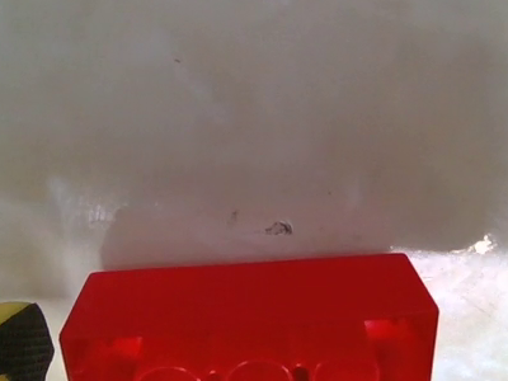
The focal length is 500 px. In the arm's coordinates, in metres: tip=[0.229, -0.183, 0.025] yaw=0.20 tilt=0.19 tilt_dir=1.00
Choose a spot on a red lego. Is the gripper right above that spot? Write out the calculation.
Red lego: at (252, 348)
Where the gripper would land: (291, 331)
Offset right in the picture ≈ -0.008 m
Offset up in the picture ≈ 0.001 m
Picture right, in the arm's axes = (cos(yaw), sin(yaw)) = (cos(0.20), sin(0.20)) = (0.980, 0.199)
Picture up, in the arm's axes = (-sin(yaw), cos(yaw)) = (-0.199, 0.980)
Move = offset right × picture right + offset up × picture up = -0.008 × (0.980, 0.199) + 0.001 × (-0.199, 0.980) = (-0.008, -0.001) m
Goal = tip + move = (0.229, -0.183) + (-0.008, -0.001) = (0.221, -0.184) m
Distance to move = √((-0.008)² + (-0.001)²) = 0.008 m
Lined up (within 0.02 m)? 0.008 < 0.02, so yes
